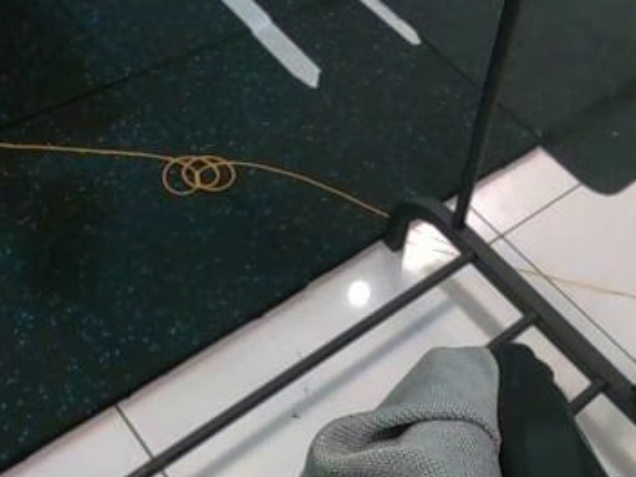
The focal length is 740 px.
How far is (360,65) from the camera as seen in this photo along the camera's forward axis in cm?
117.1

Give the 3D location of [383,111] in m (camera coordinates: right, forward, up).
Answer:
(0.103, 1.117, 0.194)

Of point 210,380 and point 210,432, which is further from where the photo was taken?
point 210,380

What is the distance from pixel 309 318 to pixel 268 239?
4.94 inches

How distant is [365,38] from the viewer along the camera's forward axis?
47.62 inches

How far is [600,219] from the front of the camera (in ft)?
3.397

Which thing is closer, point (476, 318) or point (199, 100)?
point (476, 318)

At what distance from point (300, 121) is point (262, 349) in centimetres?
37.1

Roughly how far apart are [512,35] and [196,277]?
0.483 m

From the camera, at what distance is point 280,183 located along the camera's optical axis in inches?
40.33

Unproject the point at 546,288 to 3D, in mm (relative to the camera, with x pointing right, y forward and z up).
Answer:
(312, 958, -67)

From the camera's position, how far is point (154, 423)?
2.701 ft

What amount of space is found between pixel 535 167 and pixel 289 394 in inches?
20.66

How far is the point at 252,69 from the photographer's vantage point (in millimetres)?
1151

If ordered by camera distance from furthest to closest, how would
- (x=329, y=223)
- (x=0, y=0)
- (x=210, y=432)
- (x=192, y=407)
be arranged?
(x=0, y=0), (x=329, y=223), (x=192, y=407), (x=210, y=432)

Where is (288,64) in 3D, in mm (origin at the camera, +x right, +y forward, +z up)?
(-42, 1163, 269)

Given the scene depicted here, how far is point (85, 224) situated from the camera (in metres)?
0.970

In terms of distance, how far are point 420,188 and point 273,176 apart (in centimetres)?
20.5

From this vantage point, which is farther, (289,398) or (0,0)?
(0,0)

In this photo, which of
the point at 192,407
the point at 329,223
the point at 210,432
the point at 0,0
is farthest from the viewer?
the point at 0,0

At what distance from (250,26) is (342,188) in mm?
354

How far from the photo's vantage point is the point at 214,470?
0.794 m

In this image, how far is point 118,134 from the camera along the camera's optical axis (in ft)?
3.484
